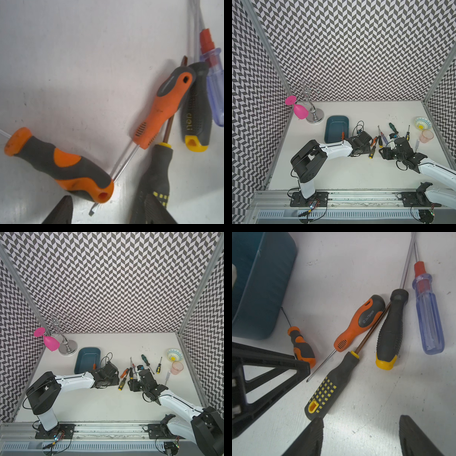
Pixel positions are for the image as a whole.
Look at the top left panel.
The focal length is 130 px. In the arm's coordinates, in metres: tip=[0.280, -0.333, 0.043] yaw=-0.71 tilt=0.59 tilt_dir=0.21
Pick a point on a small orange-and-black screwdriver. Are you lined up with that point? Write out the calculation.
Small orange-and-black screwdriver: at (165, 108)
Where the gripper would land: (100, 195)
Gap right in the image ~ 0.067 m
Gap up in the image ~ 0.062 m
Image right, in the arm's axes = (cos(yaw), sin(yaw)) = (cos(-0.71), sin(-0.71)) = (0.758, -0.652)
Image up, in the arm's axes = (-sin(yaw), cos(yaw)) = (0.652, 0.758)
Move = gap right * image right + gap up * image up = 0.067 * (0.758, -0.652) + 0.062 * (0.652, 0.758) = (0.091, 0.003) m
Goal = tip + move = (0.280, -0.333) + (0.091, 0.003) = (0.371, -0.330) m
Distance to move = sqrt(0.091**2 + 0.003**2) = 0.091 m
Lined up (within 0.02 m)? 0.091 >= 0.02, so no
